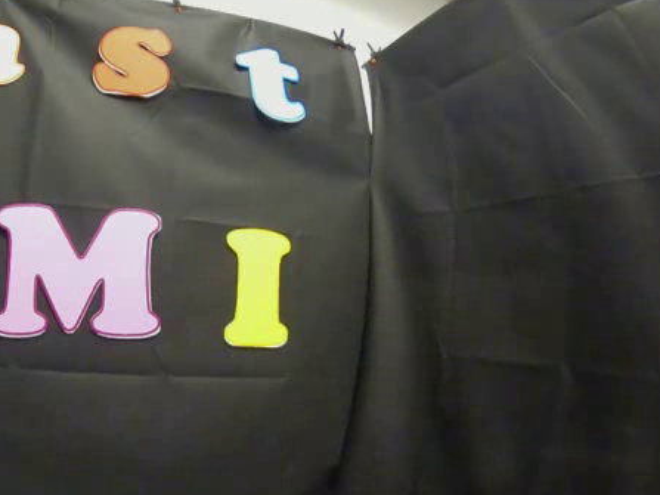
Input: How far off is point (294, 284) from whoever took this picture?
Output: 118.1 cm
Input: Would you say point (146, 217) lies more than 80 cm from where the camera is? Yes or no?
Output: yes
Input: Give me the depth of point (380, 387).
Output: 119.4 cm
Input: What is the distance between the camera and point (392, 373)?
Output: 118.7 cm
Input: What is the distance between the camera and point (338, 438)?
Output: 118.0 cm
